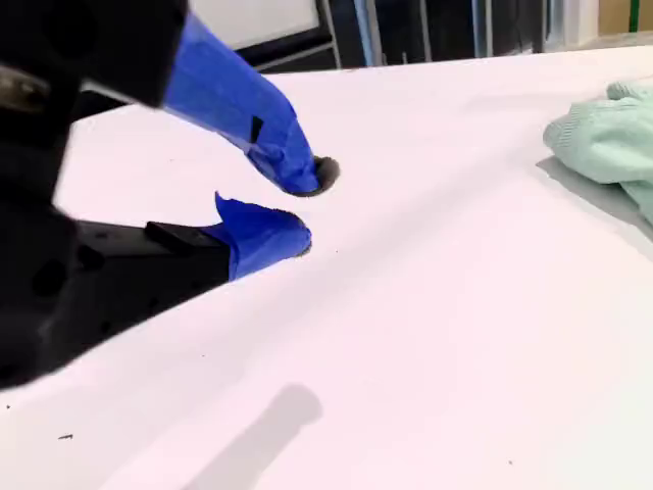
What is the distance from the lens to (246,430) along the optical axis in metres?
0.123

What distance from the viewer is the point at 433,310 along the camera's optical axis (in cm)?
14.5

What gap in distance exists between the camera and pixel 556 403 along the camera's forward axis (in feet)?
0.356

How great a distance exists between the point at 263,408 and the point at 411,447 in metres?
0.045

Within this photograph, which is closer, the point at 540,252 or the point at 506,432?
the point at 506,432

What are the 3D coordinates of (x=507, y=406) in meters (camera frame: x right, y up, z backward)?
(0.039, -0.047, -0.111)

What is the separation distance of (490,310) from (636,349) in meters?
0.038

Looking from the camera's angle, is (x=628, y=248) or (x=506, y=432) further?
(x=628, y=248)

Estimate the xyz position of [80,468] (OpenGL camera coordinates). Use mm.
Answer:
(-74, -71, -125)

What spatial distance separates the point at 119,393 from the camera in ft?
0.485

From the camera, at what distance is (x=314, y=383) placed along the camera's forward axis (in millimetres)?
131

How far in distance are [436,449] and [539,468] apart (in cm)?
2.2

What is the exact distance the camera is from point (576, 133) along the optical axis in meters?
0.176

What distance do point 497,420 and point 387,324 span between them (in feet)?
0.153

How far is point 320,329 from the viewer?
151 mm

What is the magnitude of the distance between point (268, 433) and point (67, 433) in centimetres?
6.6

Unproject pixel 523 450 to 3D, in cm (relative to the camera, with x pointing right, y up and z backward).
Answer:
(3.9, -5.3, -10.1)

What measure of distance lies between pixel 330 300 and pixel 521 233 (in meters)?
0.079

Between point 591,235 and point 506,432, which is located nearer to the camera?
point 506,432

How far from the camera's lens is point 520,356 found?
12.2 cm

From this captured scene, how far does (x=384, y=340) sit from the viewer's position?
14.0cm
